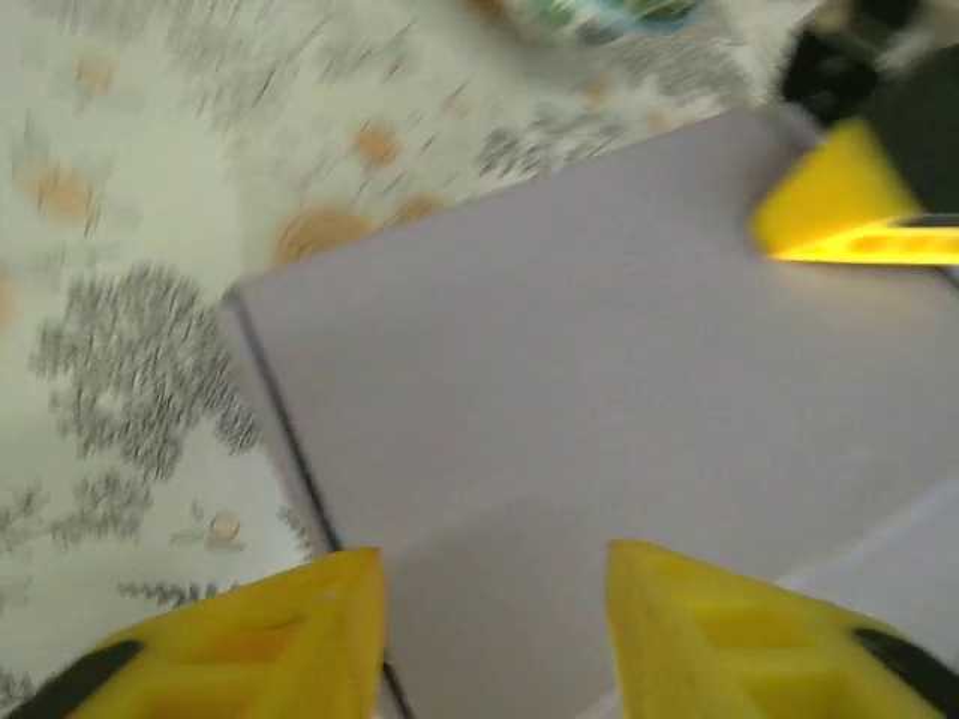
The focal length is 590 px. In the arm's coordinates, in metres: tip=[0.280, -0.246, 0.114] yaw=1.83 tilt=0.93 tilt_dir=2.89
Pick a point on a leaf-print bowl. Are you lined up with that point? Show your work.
Leaf-print bowl: pixel (597, 29)
Going straight down, the gripper lands at: (312, 565)
Error right in the image ≈ 0.087 m
Error up in the image ≈ 0.211 m
Image right, in the arm's axes = (cos(yaw), sin(yaw)) = (cos(1.83), sin(1.83)) = (-0.256, 0.967)
Image up, in the arm's axes = (-sin(yaw), cos(yaw)) = (-0.967, -0.256)
Move = error right × image right + error up × image up = 0.087 × (-0.256, 0.967) + 0.211 × (-0.967, -0.256) = (-0.226, 0.030) m
New position = tip + move = (0.280, -0.246) + (-0.226, 0.030) = (0.054, -0.216) m
Length of the move = √((-0.226)² + 0.030²) = 0.228 m
Lined up (within 0.02 m)? 0.228 ≥ 0.02, so no
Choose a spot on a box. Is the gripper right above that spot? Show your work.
Box: pixel (537, 373)
Going straight down, the gripper lands at: (312, 565)
Error right in the image ≈ 0.038 m
Error up in the image ≈ 0.049 m
Image right, in the arm's axes = (cos(yaw), sin(yaw)) = (cos(1.83), sin(1.83)) = (-0.256, 0.967)
Image up, in the arm's axes = (-sin(yaw), cos(yaw)) = (-0.967, -0.256)
Move = error right × image right + error up × image up = 0.038 × (-0.256, 0.967) + 0.049 × (-0.967, -0.256) = (-0.057, 0.024) m
New position = tip + move = (0.280, -0.246) + (-0.057, 0.024) = (0.223, -0.222) m
Length of the move = √((-0.057)² + 0.024²) = 0.062 m
Lined up (within 0.02 m)? 0.062 ≥ 0.02, so no
